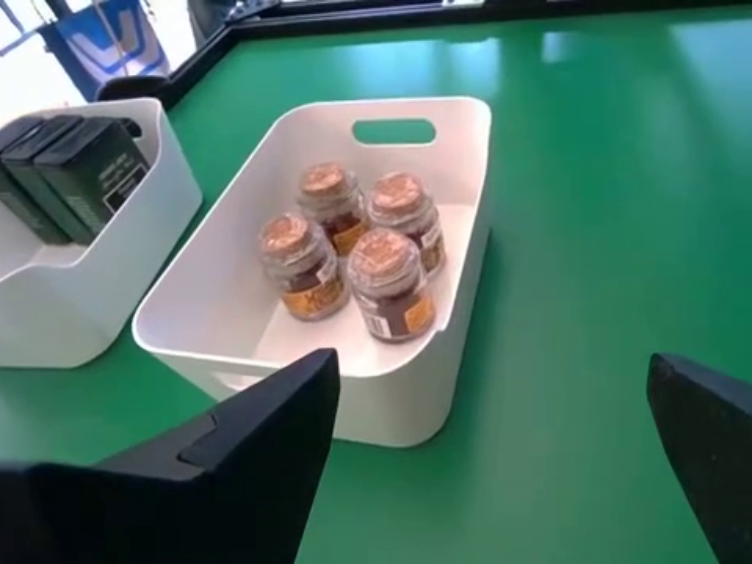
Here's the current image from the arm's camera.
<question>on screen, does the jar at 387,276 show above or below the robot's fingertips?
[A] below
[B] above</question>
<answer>[B]</answer>
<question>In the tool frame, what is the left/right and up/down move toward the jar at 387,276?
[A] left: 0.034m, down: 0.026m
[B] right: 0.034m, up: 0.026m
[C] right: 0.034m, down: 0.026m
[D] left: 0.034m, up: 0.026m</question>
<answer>[A]</answer>
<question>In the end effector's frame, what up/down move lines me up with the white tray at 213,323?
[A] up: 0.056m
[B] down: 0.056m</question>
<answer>[B]</answer>
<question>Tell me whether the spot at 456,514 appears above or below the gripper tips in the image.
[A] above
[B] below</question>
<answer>[B]</answer>
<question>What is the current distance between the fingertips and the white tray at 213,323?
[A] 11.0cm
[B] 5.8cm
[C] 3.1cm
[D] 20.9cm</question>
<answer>[D]</answer>
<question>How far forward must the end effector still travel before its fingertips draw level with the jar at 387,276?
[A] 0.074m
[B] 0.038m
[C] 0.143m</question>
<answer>[C]</answer>
